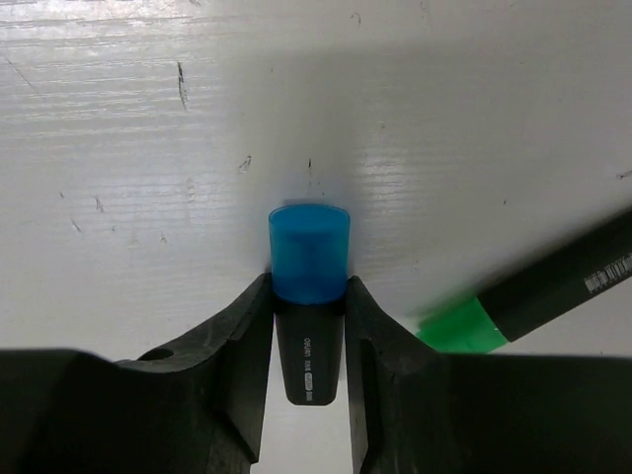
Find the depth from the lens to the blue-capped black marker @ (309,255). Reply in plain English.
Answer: Seen from the camera, the blue-capped black marker @ (309,255) lies at a depth of 123 mm.
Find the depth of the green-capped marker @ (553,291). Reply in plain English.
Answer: Seen from the camera, the green-capped marker @ (553,291) lies at a depth of 143 mm.
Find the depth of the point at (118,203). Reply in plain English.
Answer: Seen from the camera, the point at (118,203) lies at a depth of 124 mm.
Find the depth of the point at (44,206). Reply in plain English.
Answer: Seen from the camera, the point at (44,206) lies at a depth of 124 mm.
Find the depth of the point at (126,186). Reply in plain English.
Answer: Seen from the camera, the point at (126,186) lies at a depth of 121 mm.
